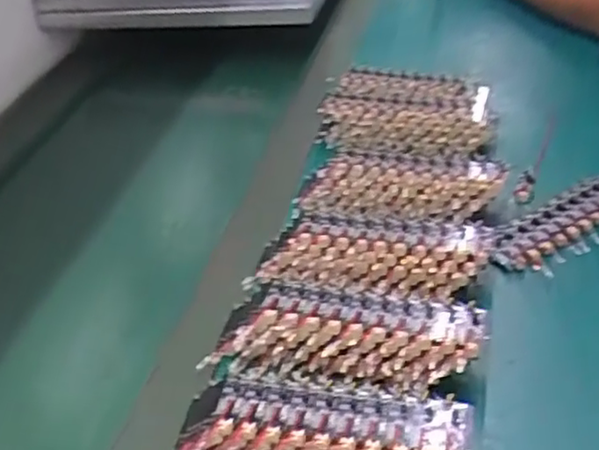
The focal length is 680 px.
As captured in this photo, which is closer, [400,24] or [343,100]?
[343,100]

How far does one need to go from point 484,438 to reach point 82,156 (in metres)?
0.663

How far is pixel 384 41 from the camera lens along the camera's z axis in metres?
0.822

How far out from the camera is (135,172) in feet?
3.153

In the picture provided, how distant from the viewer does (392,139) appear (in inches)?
26.74

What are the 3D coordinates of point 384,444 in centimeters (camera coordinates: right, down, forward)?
(5.2, 13.3, 41.6)

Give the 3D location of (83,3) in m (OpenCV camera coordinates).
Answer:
(-0.291, -0.298, 0.905)

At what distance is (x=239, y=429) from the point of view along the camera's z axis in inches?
17.08

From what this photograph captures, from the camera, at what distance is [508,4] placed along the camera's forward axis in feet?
2.835

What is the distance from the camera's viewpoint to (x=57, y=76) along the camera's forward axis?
2.677ft

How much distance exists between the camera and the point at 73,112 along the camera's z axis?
85.9 cm

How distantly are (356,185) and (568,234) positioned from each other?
0.611 feet

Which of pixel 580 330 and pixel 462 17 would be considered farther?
pixel 462 17

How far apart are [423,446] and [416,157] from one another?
0.308 metres

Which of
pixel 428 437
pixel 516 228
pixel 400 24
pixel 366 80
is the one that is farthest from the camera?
pixel 400 24

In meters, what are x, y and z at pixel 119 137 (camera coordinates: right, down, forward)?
(-0.244, -0.119, 0.916)

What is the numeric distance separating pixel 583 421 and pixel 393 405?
0.133m

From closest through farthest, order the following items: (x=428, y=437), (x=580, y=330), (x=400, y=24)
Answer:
(x=428, y=437) → (x=580, y=330) → (x=400, y=24)

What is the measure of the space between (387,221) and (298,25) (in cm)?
39.2

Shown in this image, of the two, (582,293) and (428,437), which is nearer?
(428,437)

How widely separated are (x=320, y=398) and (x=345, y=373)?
0.032 m

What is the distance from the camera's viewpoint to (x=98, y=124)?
2.915ft

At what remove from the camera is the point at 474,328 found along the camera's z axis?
1.530ft
